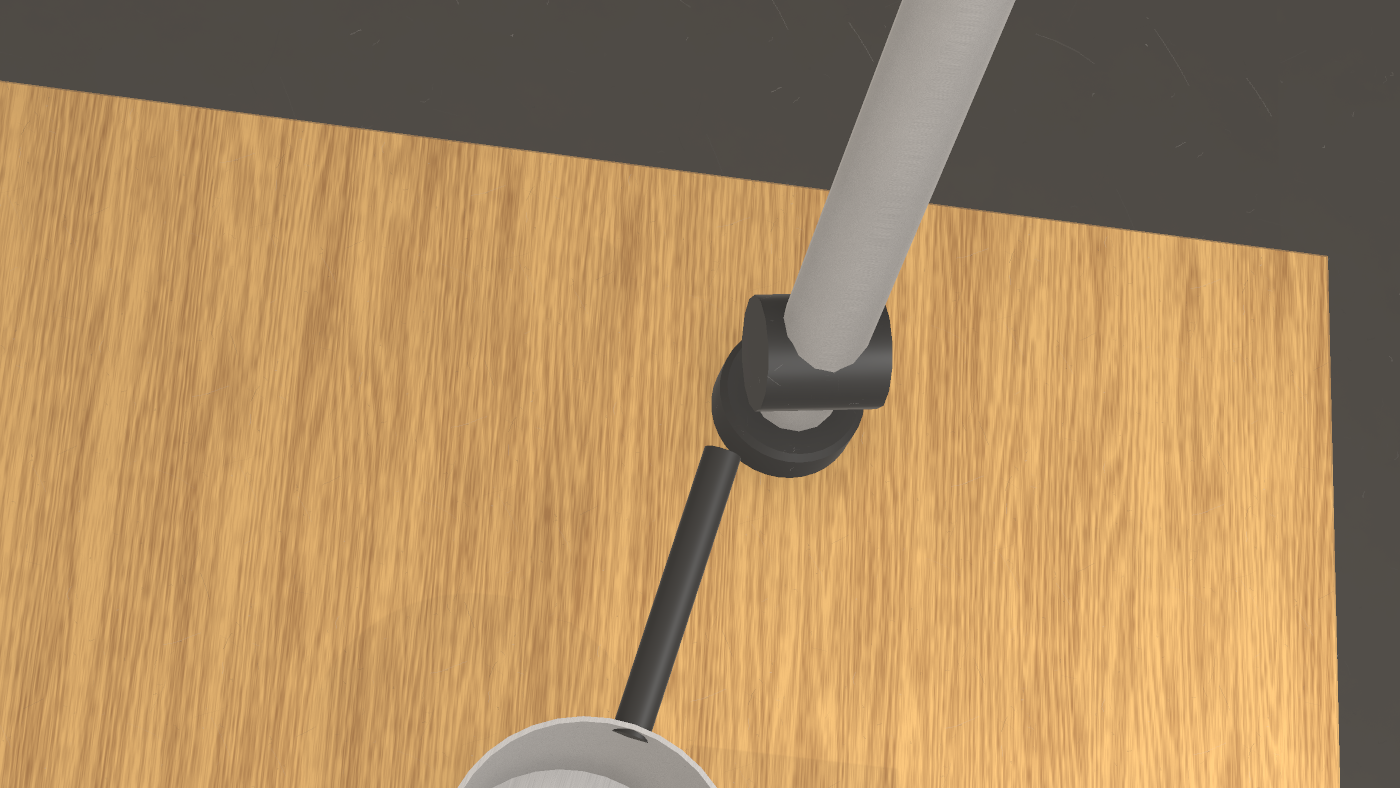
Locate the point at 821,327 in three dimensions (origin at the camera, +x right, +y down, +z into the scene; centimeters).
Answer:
(6.9, -3.8, 190.3)

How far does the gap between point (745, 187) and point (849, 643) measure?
30.4 centimetres

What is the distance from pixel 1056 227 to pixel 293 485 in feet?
1.712

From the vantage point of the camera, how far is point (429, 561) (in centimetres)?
198.1

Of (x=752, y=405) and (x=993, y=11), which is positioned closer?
(x=993, y=11)

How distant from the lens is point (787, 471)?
2030 millimetres

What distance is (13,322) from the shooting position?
198.6 centimetres

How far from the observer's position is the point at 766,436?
2014 mm

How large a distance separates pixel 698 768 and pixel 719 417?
256mm

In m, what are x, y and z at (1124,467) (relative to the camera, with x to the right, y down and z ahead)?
(0.265, 0.046, 2.091)

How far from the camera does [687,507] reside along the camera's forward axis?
1903 millimetres

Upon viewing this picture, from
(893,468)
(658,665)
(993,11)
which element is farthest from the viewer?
(893,468)

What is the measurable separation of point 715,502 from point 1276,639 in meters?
0.395

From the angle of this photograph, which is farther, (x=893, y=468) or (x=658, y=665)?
(x=893, y=468)

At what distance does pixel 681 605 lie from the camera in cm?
188.6

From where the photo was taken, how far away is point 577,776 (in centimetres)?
194.5

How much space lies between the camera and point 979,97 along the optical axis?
9.797 ft

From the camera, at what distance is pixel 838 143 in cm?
294.2

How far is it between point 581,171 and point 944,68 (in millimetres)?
457

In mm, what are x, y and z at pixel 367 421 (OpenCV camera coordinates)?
(-199, 16, 2006)

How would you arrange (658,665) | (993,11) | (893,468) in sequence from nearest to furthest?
(993,11)
(658,665)
(893,468)

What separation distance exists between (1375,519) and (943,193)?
1.543 ft

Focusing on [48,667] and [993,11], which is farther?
[48,667]
